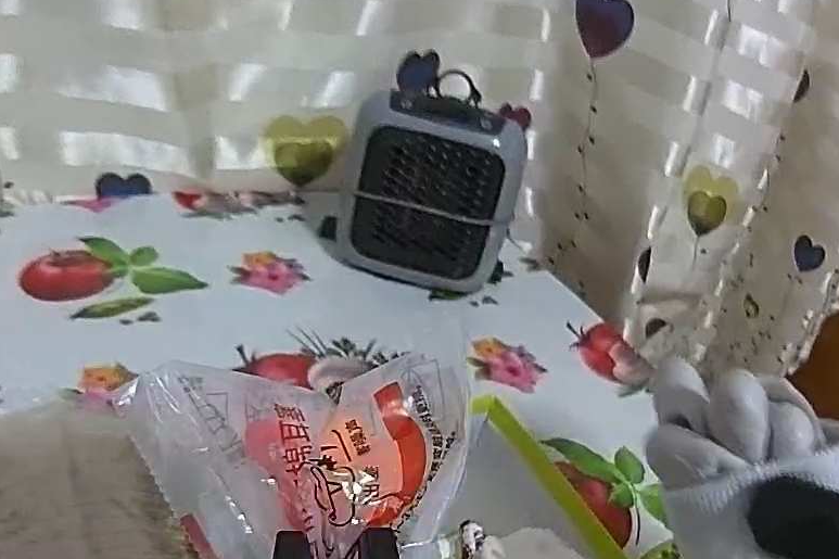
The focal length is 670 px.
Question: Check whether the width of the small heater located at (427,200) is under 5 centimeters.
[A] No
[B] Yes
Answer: A

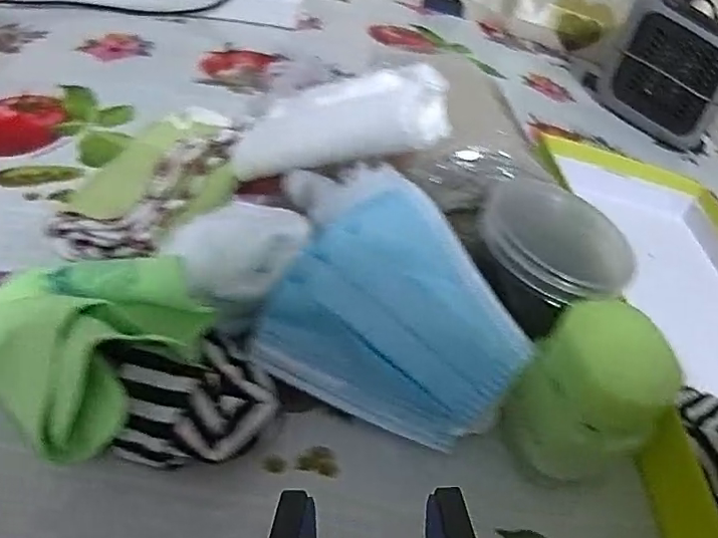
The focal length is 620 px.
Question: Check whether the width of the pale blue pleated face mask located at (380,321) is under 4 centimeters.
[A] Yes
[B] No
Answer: B

